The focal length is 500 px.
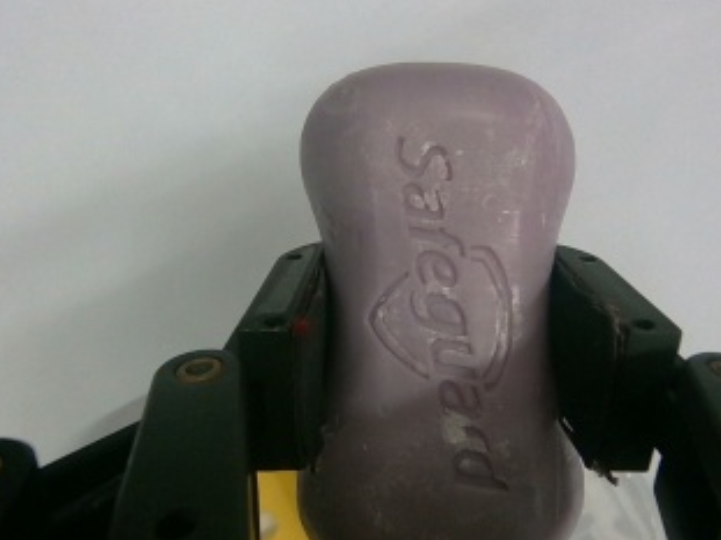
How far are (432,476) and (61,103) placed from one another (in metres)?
0.211

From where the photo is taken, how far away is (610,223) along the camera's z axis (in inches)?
7.84

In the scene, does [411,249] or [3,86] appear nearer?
[411,249]

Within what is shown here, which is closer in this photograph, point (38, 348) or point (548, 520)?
point (548, 520)

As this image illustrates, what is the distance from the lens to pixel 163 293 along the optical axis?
19.7 centimetres

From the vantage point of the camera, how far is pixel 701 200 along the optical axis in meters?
0.199

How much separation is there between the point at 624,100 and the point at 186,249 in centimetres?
19.1

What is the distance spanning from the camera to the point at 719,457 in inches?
2.13

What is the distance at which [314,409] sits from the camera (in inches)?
3.20

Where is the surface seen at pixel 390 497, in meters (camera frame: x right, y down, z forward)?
(0.005, 0.036, 0.078)

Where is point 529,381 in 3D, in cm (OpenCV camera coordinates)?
(2.8, 1.8, 8.1)

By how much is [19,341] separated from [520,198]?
19.6cm

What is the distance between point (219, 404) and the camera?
6.4 cm

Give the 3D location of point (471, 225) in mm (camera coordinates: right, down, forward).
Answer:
(18, -7, 80)

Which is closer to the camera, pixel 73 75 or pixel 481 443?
pixel 481 443

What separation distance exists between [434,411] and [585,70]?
188 millimetres

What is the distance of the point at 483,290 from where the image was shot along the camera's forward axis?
0.081 m

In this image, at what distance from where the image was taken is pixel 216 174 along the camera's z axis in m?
0.204

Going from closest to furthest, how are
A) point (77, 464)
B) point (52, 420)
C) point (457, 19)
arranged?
point (77, 464) → point (52, 420) → point (457, 19)

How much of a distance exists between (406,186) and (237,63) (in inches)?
6.31

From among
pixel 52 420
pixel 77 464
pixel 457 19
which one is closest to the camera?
pixel 77 464

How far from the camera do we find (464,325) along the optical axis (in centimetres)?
8.1

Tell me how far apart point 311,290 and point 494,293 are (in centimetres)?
3.1
